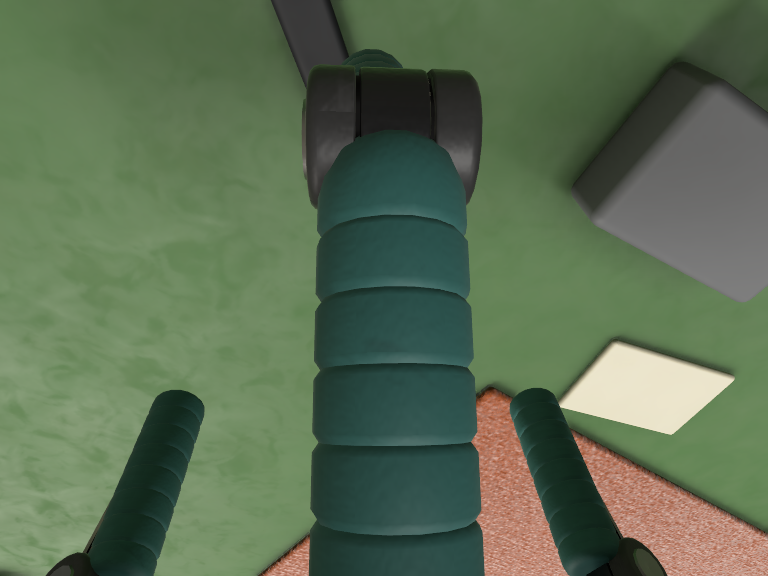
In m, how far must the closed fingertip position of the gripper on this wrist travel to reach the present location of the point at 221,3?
0.233

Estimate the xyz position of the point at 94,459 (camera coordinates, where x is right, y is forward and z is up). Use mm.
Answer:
(-287, 507, -170)

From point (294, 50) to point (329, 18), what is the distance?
1.01 inches

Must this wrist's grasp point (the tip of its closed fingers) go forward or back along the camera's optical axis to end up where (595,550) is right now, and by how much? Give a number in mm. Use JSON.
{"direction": "back", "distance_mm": 22}

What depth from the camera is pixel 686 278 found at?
16.06 inches

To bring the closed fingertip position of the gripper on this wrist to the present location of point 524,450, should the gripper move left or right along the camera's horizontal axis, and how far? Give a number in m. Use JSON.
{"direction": "right", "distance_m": 0.043}

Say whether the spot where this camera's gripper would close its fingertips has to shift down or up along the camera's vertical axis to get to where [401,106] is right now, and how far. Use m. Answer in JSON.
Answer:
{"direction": "up", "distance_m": 0.025}

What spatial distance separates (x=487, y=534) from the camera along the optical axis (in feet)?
2.029

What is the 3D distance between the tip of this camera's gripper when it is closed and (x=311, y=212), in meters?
0.237

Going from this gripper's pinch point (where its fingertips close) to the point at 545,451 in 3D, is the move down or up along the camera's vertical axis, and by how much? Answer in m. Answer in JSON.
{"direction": "down", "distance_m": 0.033}

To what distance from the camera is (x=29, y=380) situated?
438 mm

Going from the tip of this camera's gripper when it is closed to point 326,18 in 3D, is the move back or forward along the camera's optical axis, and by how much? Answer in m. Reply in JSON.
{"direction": "forward", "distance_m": 0.144}

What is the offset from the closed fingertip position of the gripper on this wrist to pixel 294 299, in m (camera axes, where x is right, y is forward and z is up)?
(-0.065, 0.269, 0.000)

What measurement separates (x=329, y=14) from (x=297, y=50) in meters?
0.026

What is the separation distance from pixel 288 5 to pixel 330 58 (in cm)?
3.3

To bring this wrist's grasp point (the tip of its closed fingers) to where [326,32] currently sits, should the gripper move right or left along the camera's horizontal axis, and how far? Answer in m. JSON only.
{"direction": "left", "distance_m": 0.026}

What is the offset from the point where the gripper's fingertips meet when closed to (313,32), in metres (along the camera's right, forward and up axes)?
(-0.033, 0.147, 0.148)

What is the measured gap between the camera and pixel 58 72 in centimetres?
29.3

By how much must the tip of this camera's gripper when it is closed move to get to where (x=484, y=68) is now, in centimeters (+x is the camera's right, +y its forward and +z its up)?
(6.5, 17.3, 13.9)

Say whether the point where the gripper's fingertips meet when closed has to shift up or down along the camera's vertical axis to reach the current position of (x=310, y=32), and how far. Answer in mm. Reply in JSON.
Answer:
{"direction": "up", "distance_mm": 148}
